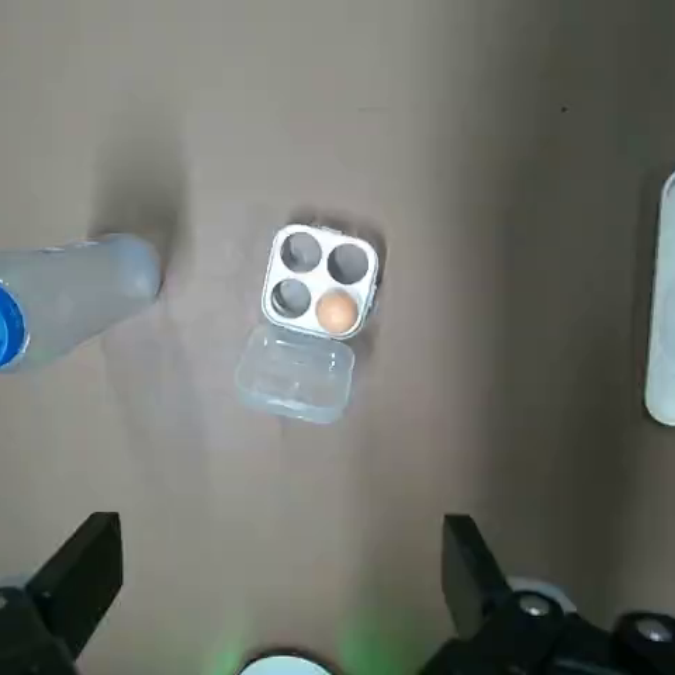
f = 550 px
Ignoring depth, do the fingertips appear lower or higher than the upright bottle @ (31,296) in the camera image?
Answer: Lower
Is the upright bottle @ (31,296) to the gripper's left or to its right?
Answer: Left
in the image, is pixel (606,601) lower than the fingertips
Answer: Yes
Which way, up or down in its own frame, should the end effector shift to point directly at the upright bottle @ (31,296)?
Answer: Up
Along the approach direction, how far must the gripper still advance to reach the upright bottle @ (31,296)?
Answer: Around 221 millimetres
